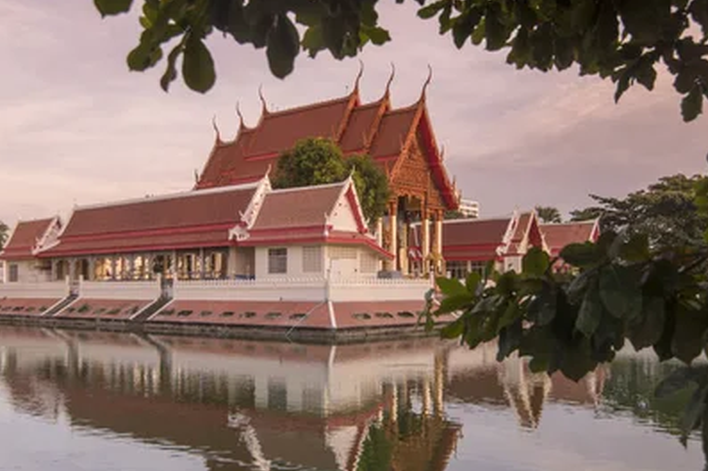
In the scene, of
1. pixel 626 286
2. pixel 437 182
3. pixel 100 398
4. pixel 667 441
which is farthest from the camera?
pixel 437 182

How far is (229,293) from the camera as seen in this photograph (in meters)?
25.3

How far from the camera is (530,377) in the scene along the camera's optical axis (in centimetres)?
1349

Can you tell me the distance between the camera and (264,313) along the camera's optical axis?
2337 centimetres

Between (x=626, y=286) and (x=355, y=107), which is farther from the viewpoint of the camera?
(x=355, y=107)

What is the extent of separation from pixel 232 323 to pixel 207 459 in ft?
53.3

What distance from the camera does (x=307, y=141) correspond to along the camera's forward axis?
2938 centimetres

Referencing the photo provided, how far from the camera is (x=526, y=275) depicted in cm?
215

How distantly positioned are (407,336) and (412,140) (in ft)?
34.8

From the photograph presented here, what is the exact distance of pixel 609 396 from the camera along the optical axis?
1110 cm

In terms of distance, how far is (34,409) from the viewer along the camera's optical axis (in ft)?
33.5

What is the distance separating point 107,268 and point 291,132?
10.4 metres

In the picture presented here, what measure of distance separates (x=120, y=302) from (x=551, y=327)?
28508 mm

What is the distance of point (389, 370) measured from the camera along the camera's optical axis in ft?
47.4

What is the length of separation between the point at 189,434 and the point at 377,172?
20768 millimetres

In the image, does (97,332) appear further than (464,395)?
Yes

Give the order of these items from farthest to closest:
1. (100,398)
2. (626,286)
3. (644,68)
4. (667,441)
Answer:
(100,398)
(667,441)
(644,68)
(626,286)

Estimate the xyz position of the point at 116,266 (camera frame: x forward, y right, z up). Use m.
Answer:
(33.31, -10.69, -1.42)

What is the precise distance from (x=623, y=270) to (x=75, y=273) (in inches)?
1394

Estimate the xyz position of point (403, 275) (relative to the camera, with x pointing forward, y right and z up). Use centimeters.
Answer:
(2709, 182, -148)

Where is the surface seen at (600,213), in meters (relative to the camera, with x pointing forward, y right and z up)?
(46.01, 15.21, 1.36)

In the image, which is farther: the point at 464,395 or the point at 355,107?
the point at 355,107

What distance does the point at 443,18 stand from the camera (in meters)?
3.20
